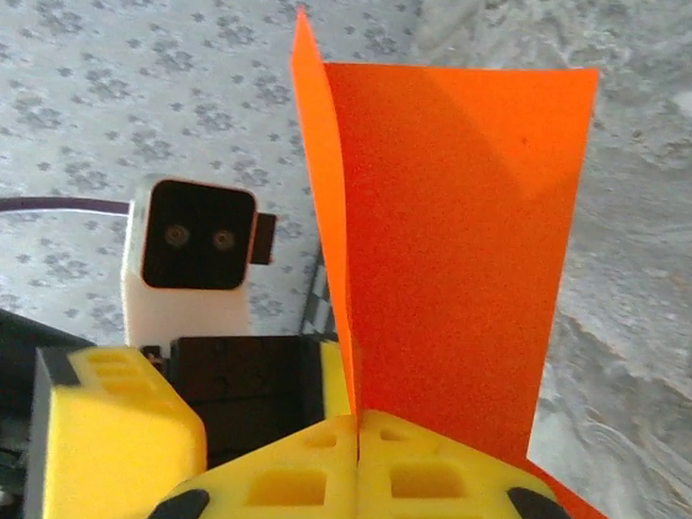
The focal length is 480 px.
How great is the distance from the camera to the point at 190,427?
10.3 centimetres

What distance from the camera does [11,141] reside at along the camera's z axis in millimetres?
569

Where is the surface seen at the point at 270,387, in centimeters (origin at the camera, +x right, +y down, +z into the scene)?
(-3.0, 5.1, 19.3)

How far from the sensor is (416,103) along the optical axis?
10.6 centimetres

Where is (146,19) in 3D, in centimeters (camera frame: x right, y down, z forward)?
(-24.7, -29.8, 59.0)

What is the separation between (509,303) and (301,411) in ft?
0.382

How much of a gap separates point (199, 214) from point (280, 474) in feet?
0.440

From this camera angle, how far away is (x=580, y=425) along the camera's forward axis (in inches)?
10.66

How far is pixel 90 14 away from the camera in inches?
22.56

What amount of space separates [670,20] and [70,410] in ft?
1.133

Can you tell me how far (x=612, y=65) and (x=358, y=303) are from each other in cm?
29.4

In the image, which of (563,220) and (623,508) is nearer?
(563,220)

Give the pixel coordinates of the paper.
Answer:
[450, 231]

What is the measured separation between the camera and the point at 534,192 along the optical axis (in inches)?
4.25

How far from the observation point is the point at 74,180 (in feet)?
1.955

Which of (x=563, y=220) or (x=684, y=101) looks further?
(x=684, y=101)

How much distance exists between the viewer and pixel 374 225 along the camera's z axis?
108 millimetres

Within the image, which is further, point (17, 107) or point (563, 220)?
point (17, 107)
